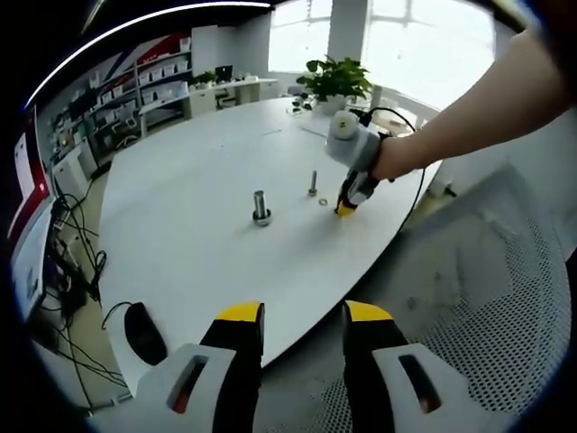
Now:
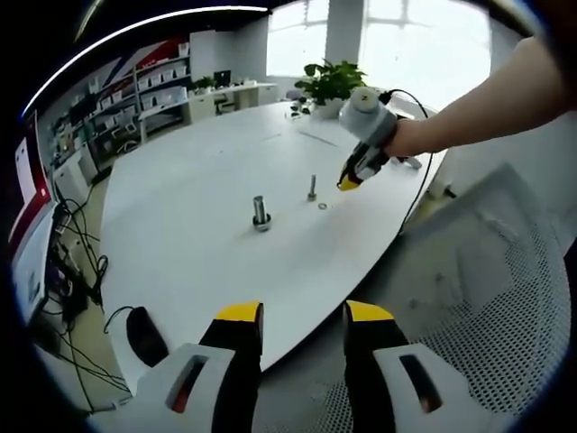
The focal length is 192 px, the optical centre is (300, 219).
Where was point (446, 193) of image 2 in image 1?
[447, 192]
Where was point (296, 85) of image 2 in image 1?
[297, 80]
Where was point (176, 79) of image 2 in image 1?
[177, 74]
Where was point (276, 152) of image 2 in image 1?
[277, 148]
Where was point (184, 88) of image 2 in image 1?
[185, 83]
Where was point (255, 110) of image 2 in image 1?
[256, 105]
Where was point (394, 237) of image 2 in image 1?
[394, 235]
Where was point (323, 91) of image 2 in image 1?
[325, 87]
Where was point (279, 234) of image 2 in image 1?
[280, 229]
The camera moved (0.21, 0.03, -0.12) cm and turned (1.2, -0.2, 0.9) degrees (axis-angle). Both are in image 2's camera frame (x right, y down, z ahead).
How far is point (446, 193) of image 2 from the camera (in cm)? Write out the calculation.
Same point in image 1: (447, 192)
Lens distortion: too large to triangulate
Estimated depth ≈ 199.2 cm
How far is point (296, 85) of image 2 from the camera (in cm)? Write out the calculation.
Same point in image 1: (297, 80)
Lens distortion: too large to triangulate
Estimated depth ≈ 89.5 cm
